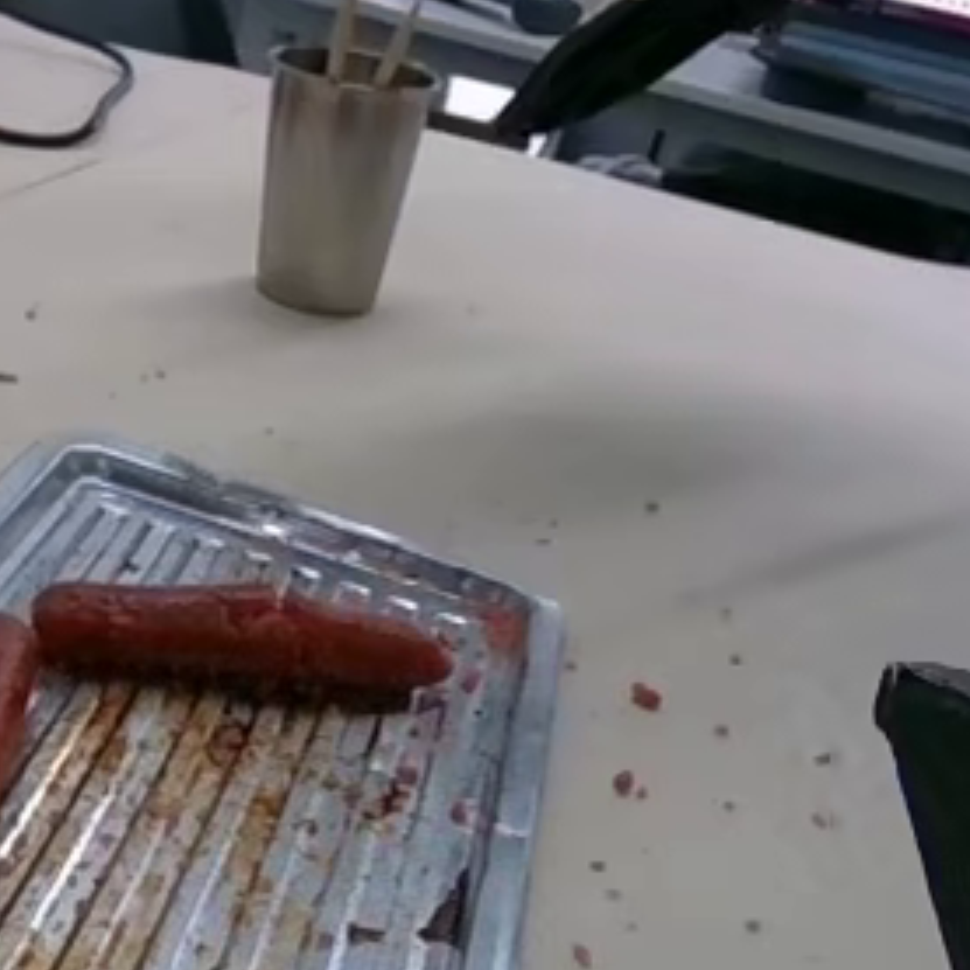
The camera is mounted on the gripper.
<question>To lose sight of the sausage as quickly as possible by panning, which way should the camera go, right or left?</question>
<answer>right</answer>
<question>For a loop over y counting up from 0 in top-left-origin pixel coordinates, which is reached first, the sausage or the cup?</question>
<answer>the cup</answer>
